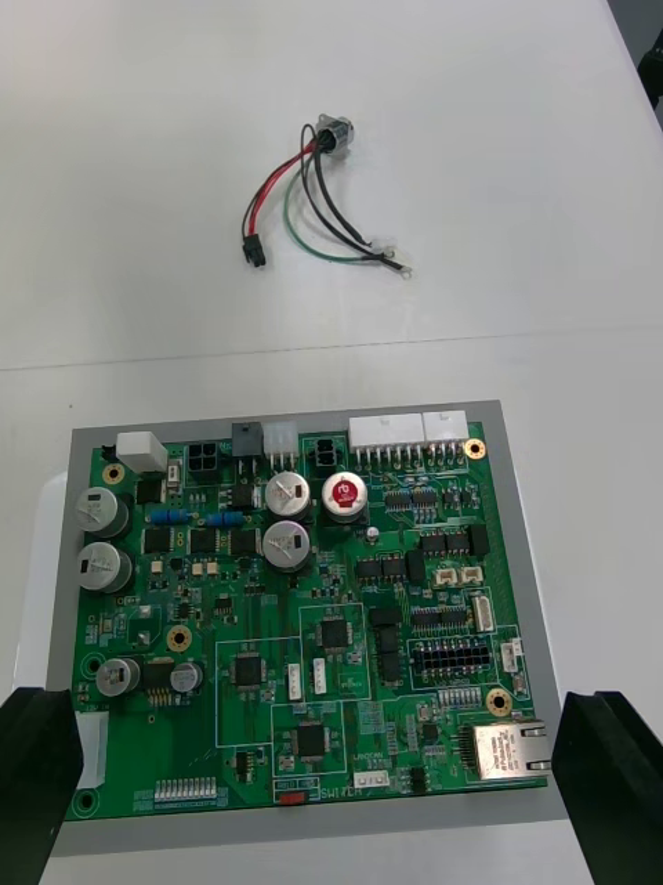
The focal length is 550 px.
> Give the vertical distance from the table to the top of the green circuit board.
14.8 centimeters
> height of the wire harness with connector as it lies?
2.3 centimeters
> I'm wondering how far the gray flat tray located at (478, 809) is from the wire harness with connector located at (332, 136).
50.9 centimeters
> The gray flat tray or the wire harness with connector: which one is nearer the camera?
the gray flat tray
